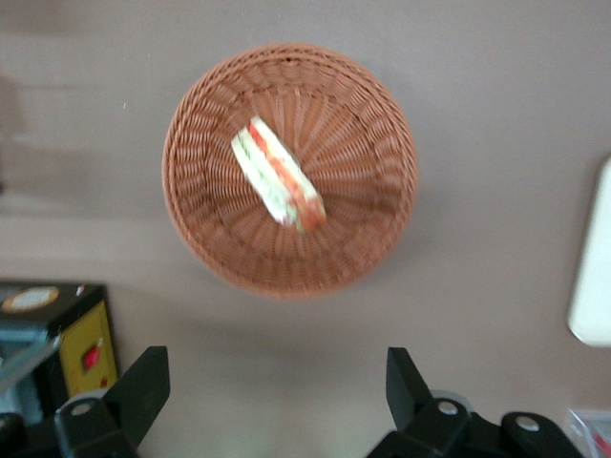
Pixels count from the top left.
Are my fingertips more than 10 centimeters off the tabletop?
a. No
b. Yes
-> b
